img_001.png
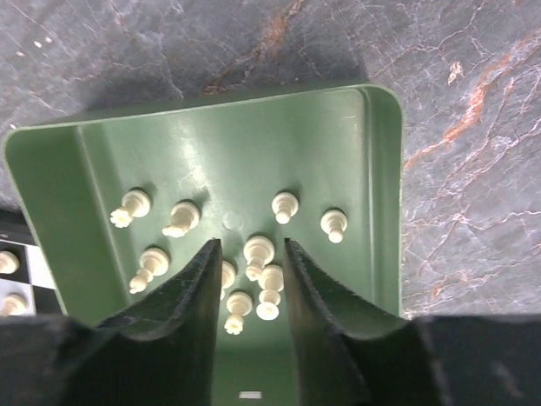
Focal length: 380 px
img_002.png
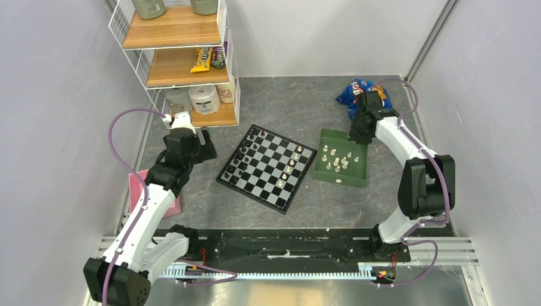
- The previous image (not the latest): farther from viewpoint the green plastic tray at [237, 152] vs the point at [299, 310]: The green plastic tray at [237, 152]
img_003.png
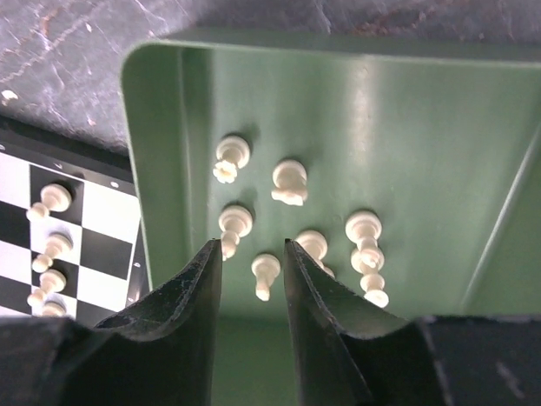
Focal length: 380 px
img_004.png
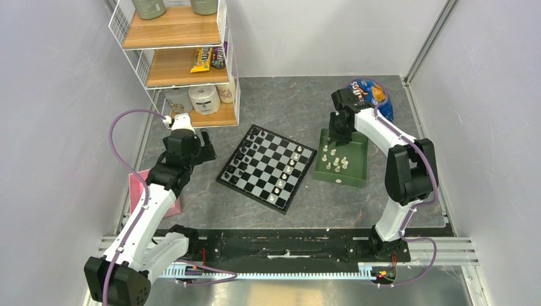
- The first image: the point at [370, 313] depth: 7.8 cm
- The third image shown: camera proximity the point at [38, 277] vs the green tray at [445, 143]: The green tray at [445, 143]
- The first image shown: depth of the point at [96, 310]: 23.0 cm
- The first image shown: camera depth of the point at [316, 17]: 19.2 cm
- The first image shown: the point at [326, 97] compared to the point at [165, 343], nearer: The point at [165, 343]
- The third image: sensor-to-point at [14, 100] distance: 19.7 cm
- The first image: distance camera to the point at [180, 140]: 22.1 cm
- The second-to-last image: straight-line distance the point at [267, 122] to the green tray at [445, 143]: 8.9 cm
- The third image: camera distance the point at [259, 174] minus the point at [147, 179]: 5.0 cm
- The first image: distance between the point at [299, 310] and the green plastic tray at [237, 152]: 13.4 cm
